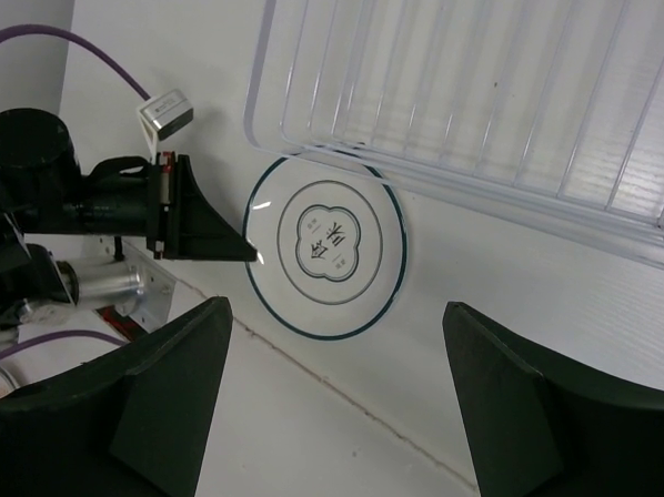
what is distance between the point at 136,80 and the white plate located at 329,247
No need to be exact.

359mm

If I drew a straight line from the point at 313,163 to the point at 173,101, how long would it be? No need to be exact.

144mm

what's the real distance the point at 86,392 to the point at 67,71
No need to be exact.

732mm

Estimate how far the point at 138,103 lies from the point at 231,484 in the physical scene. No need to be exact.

484mm

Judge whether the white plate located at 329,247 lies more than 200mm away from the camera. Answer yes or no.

yes

